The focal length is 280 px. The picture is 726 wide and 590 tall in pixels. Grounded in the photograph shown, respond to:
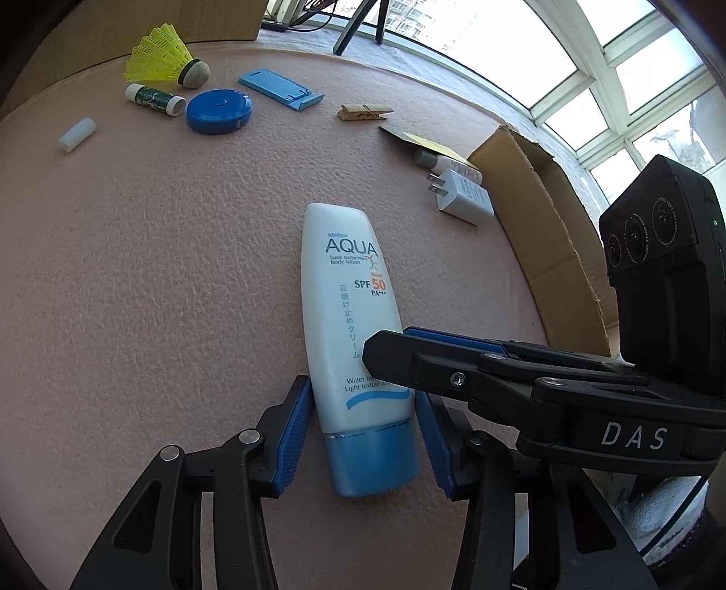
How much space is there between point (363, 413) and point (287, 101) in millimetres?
232

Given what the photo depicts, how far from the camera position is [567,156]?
0.844m

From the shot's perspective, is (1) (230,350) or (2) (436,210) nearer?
(1) (230,350)

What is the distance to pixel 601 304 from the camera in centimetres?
28.4

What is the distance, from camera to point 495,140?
224mm

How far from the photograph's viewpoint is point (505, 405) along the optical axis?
0.063m

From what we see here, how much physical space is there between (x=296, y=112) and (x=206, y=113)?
0.077 m

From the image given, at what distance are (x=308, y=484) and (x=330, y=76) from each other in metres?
0.353

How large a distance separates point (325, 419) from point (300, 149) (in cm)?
17.1

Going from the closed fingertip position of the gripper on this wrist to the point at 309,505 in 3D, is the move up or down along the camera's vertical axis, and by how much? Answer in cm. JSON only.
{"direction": "down", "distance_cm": 5.7}

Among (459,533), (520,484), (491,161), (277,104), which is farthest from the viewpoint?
(491,161)

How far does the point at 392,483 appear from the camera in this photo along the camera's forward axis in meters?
0.098

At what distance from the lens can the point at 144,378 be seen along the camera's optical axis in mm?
92

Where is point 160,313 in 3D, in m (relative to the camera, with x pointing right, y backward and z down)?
(-0.094, -0.104, 0.002)

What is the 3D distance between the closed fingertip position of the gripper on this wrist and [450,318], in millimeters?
79

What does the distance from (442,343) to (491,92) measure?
84.1 cm

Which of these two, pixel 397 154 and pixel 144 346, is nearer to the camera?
pixel 144 346

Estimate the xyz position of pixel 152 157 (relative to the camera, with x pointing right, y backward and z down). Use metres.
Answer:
(-0.134, -0.119, -0.096)

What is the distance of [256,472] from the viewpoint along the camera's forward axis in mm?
62

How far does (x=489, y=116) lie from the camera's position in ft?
1.335

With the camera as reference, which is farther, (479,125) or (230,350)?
(479,125)

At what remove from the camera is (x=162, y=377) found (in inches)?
3.79

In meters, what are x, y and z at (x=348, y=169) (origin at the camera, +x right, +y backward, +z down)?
(-0.012, -0.182, -0.099)

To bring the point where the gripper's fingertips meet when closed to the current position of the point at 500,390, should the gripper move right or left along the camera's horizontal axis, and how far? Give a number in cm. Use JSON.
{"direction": "right", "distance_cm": 3.6}

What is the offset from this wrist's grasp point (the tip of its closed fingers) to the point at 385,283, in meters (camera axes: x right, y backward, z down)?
(0.010, -0.001, -0.047)

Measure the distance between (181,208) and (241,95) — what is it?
0.109 metres

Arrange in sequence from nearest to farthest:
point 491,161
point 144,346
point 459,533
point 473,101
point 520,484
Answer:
point 520,484 → point 144,346 → point 459,533 → point 491,161 → point 473,101
